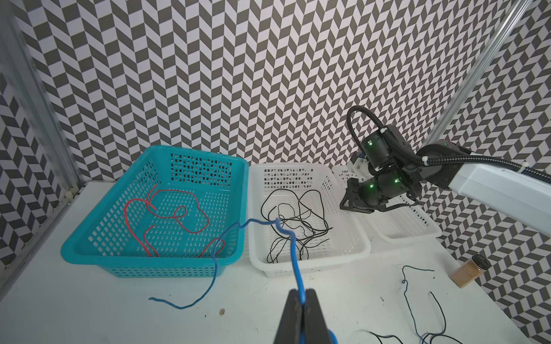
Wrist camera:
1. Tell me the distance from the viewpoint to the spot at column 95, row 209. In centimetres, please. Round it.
approximately 40 centimetres
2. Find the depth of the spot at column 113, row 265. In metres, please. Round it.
approximately 0.34 metres
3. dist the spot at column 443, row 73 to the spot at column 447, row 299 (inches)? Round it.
approximately 27 inches
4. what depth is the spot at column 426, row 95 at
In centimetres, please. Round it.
approximately 68 centimetres
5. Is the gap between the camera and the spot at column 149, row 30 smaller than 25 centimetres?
no
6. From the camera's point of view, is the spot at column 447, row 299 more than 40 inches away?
no
